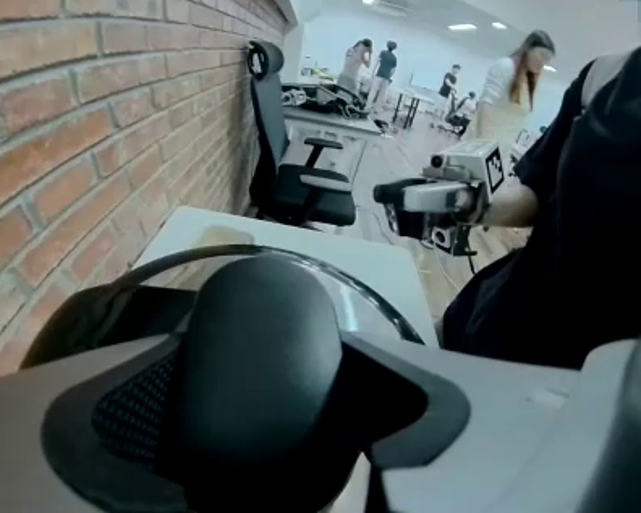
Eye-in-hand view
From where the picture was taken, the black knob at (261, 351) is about 95 mm away.
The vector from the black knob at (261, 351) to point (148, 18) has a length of 517 mm.
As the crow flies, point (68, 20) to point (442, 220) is 549 mm.
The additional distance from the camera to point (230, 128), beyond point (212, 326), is 764 mm.
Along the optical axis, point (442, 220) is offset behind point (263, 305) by 235 mm.
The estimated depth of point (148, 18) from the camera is 220 mm.
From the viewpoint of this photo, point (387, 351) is 98 mm away.
